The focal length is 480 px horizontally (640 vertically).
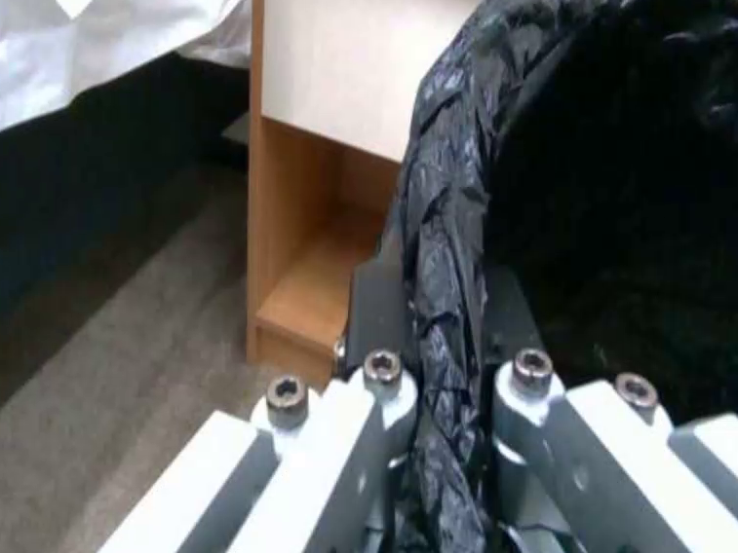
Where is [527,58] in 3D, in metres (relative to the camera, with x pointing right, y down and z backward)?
(0.043, -0.044, -0.125)

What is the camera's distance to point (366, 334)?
10.5cm

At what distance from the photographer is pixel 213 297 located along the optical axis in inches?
28.72

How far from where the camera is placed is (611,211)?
0.622 feet

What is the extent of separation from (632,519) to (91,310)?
2.438ft

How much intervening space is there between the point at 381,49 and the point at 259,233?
23.1 centimetres

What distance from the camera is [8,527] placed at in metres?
0.469

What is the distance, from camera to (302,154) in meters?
0.626

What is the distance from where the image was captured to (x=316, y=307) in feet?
2.120

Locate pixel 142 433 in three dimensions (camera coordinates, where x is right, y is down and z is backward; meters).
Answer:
(-0.261, 0.136, -0.557)

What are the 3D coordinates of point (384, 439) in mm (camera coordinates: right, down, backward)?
(3, 23, -91)

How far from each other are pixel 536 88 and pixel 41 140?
15.07 inches

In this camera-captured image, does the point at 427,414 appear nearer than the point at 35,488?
Yes

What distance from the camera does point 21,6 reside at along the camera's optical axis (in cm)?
25.4

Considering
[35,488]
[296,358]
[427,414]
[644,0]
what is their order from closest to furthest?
[427,414] < [644,0] < [35,488] < [296,358]

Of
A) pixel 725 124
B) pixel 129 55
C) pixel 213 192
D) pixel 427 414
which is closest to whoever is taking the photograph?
pixel 427 414

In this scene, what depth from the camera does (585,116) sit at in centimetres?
16.6

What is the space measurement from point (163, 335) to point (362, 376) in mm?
636

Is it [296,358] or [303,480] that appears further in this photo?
[296,358]

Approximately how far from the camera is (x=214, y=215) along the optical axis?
87.5cm

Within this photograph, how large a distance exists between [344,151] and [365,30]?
38.6 cm

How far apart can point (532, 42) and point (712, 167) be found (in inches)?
3.98

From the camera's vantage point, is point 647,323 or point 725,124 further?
point 647,323
